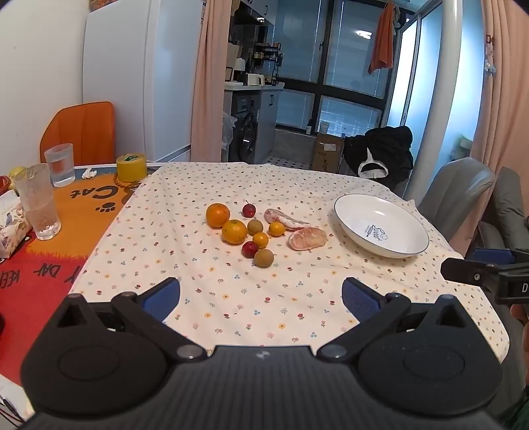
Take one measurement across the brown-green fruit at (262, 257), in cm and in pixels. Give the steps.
Physical size ≈ 2.8 cm
Edges: (253, 256), (273, 259)
Apparent size = √((273 - 253)² + (259 - 256)²) = 20 px
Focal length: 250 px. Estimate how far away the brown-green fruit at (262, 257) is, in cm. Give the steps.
Depth = focal length · physical size / apparent size = 250 · 2.8 / 20 = 35.0 cm
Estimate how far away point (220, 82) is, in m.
1.245
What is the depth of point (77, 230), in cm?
36.1
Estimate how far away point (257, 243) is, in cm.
37.9
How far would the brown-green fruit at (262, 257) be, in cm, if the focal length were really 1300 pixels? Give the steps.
Depth = focal length · physical size / apparent size = 1300 · 2.8 / 20 = 182.0 cm
